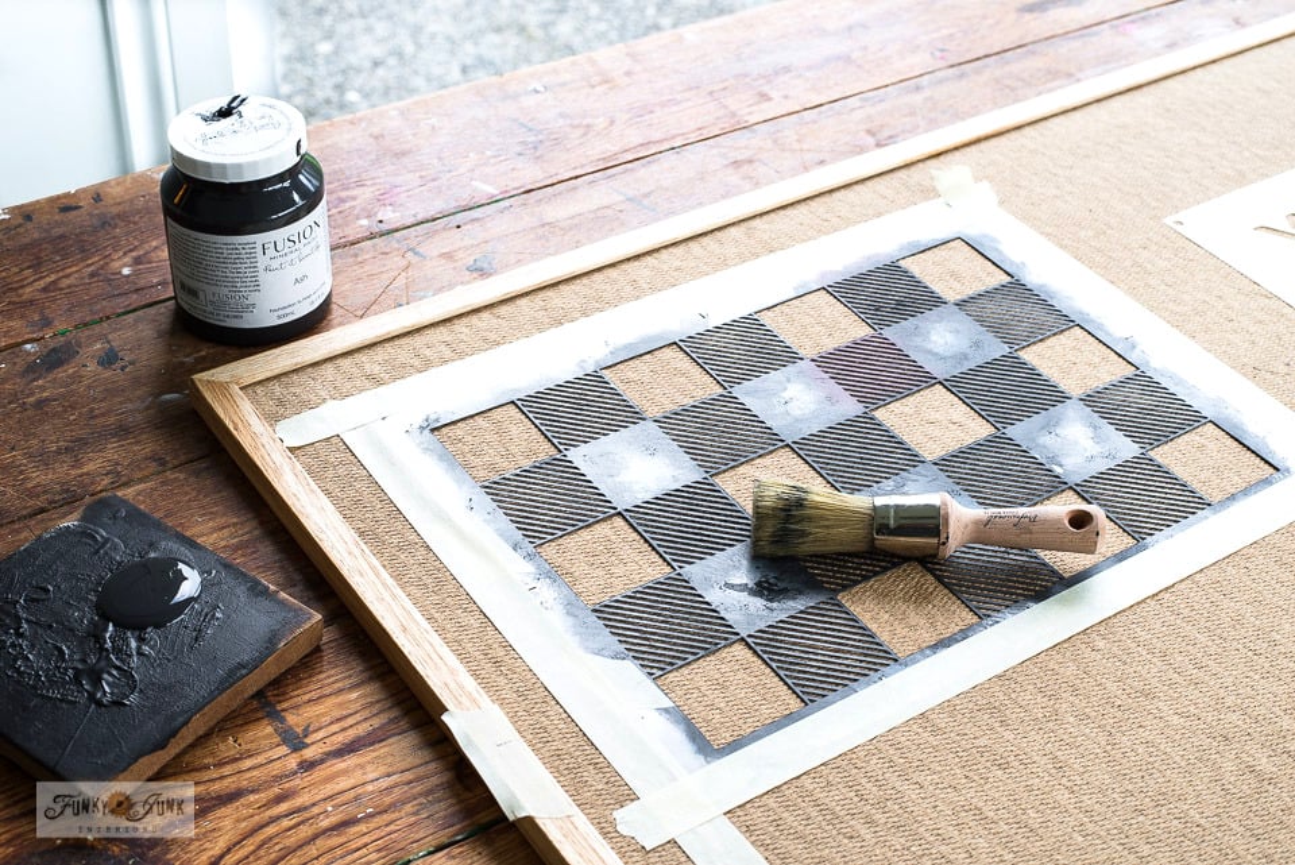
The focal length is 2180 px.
Distance of the glass paint jar @ <244, 223> from the lens?
The glass paint jar @ <244, 223> is at a depth of 100.1 cm.
Distance of the masking tape piece @ <507, 764> from the lens?
The masking tape piece @ <507, 764> is at a depth of 88.9 cm.
Distance of the stencil brush from the lens?
The stencil brush is at a depth of 96.9 cm.
i wonder if the glass paint jar @ <244, 223> is wider than 3.3 cm
yep
Longest visible extent of the stencil brush?
Based on the photo, the length of the stencil brush is estimated at 15.6 cm.
Along whichever side is longest, how long is the glass paint jar @ <244, 223>?
Along its longest axis, the glass paint jar @ <244, 223> measures 11.5 cm.
